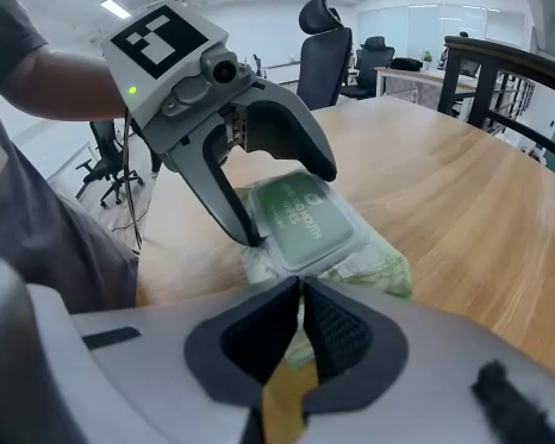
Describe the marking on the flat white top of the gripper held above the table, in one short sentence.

It is a black square with a blocky white pattern inside, like a fiducial marker.

Which has the larger distance to the camera, the point at (336, 124) or the pack at pixel (305, 224)?

point at (336, 124)

Quick one: depth of the point at (392, 210) in inches? Digits only.

7.8

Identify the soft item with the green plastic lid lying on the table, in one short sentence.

It is a pack of hand and mouth wipes.

Give me the range from the camera to the point at (366, 206). I need it in inches. Digits only.

8.4

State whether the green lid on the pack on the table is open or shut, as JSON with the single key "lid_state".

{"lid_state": "shut"}

